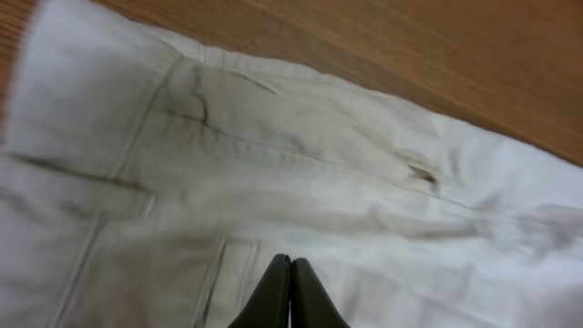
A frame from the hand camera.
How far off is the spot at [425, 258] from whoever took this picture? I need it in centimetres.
22.1 cm

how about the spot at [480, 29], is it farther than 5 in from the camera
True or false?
true

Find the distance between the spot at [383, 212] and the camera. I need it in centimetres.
21.1 cm

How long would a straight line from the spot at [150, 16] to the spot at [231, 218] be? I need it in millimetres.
127 mm

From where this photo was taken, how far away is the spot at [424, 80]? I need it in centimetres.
22.2 cm

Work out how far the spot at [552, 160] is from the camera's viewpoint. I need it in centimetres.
26.0 cm

